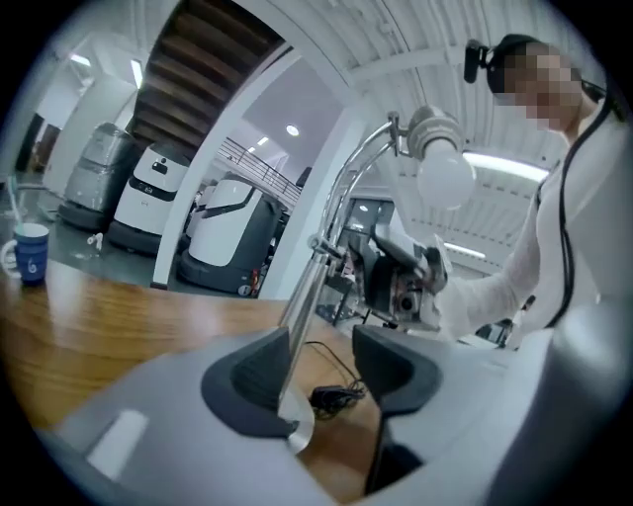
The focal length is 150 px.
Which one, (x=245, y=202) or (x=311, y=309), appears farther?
(x=245, y=202)

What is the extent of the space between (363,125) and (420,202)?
6.603 feet

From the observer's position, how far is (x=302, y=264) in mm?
1178

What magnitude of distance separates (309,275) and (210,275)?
4.228 feet

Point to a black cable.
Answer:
(333, 396)

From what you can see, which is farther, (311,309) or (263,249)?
(263,249)

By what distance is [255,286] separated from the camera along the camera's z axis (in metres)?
1.333

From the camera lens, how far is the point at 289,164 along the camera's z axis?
20.141ft

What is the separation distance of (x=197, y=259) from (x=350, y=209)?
671.1 cm

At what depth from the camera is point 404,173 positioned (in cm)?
209.3

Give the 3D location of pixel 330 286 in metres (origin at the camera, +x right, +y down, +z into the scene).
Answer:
(0.113, 0.339, 1.447)

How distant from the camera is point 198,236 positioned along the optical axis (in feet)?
3.354

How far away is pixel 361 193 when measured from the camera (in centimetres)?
621.5

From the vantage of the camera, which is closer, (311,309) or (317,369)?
(311,309)

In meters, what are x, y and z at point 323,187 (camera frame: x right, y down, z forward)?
(0.035, -0.513, 1.123)

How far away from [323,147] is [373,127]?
757mm

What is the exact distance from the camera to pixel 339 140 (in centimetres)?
113.0

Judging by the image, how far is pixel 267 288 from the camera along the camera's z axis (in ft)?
3.823
